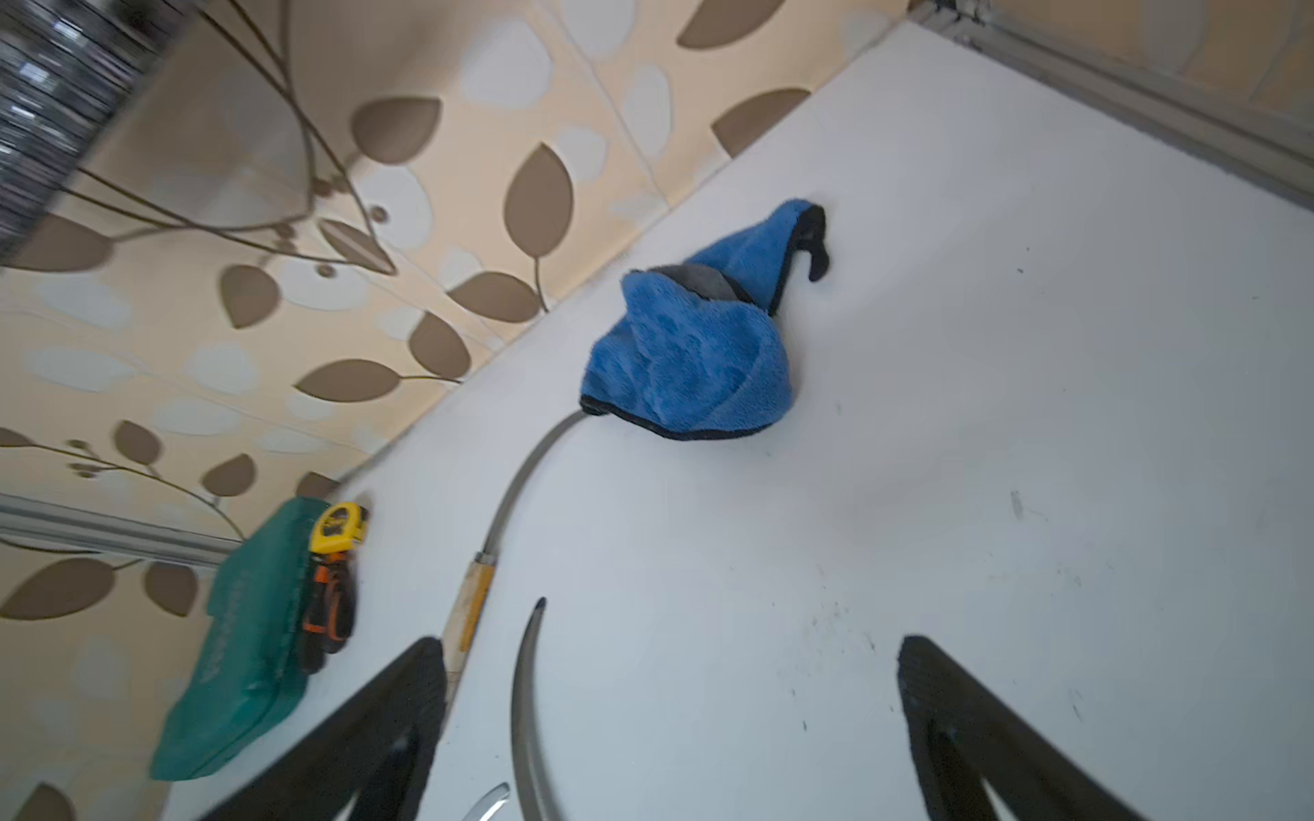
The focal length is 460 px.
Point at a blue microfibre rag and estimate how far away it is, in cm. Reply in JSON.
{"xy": [686, 371], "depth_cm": 34.6}
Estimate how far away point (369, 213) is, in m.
0.458
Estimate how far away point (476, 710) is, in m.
0.353
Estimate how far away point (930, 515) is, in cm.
24.4
